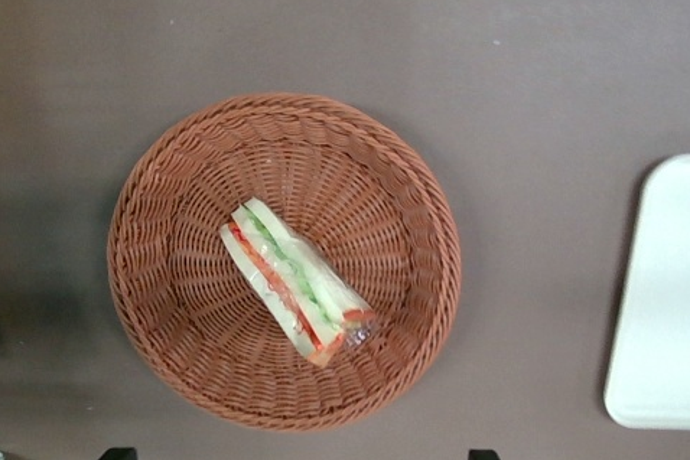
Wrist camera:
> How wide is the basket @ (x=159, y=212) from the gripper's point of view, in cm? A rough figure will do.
29 cm.
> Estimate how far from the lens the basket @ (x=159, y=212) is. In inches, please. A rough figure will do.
19 in.
